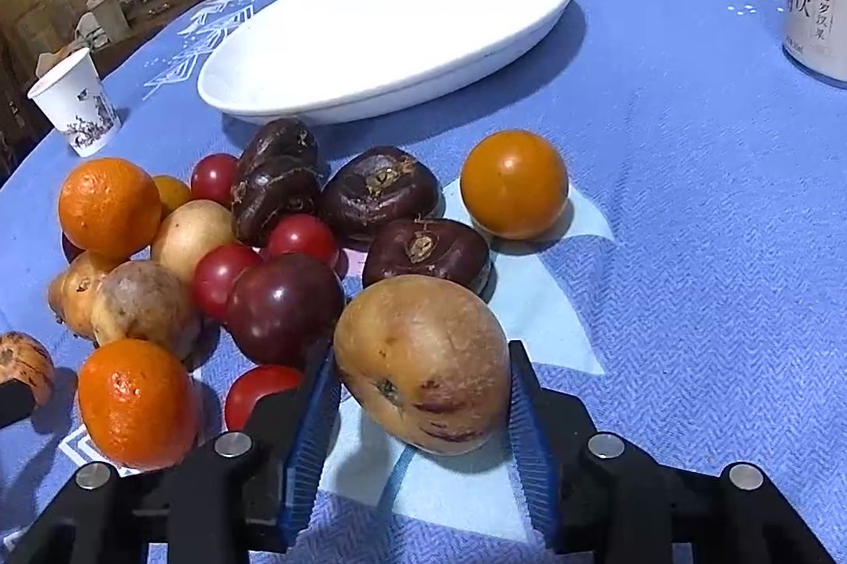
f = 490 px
1. I'd like to know the width of the small orange at (512, 183). (Unit: cm) Tell me briefly.
Probably around 4 centimetres.
2. Identify whichever of the small orange at (512, 183) and the white oval plate lies farther from the camera. Tell me briefly.
The more distant is the white oval plate.
3. depth check: the orange fruit at (137, 396) vs the paper cup, which is farther
Tell me briefly.
The farther one is the paper cup.
